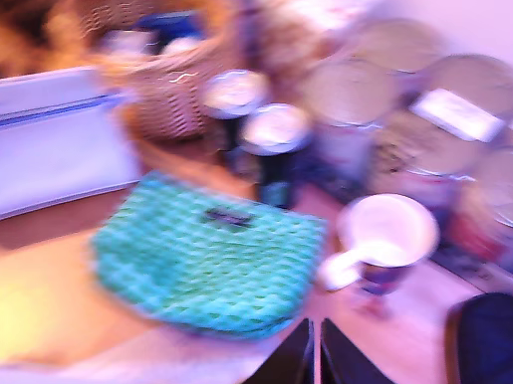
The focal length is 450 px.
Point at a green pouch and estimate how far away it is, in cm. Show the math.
Location: (206, 261)
Opposite edges: (100, 229), (308, 288)
Size in pixels = sqrt((308 - 100)^2 + (288 - 229)^2) = 216 px
True size ≈ 22.0 cm
Depth = focal length * true size / size in pixels = 450 * 22.0 / 216 = 45.8 cm
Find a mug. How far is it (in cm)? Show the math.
Location: (387, 231)
Opposite edges: (366, 289), (400, 196)
Size in pixels = sqrt((400 - 366)^2 + (289 - 196)^2) = 99 px
True size ≈ 10.2 cm
Depth = focal length * true size / size in pixels = 450 * 10.2 / 99 = 46.4 cm
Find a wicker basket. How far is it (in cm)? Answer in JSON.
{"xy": [166, 82], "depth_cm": 49.0}
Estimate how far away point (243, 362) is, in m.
0.429
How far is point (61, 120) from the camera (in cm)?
45.6
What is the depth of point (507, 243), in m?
0.418
